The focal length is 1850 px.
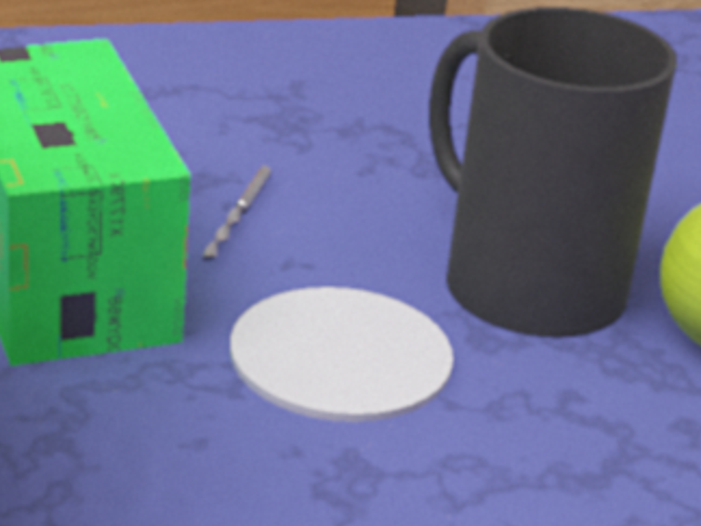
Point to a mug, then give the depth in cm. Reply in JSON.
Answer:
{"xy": [550, 165], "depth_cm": 71.2}

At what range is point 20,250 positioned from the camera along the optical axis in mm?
675

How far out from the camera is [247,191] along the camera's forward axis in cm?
82.0

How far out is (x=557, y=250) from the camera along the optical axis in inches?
28.77

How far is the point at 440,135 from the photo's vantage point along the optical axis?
31.48 inches

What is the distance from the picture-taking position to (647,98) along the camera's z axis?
2.317ft
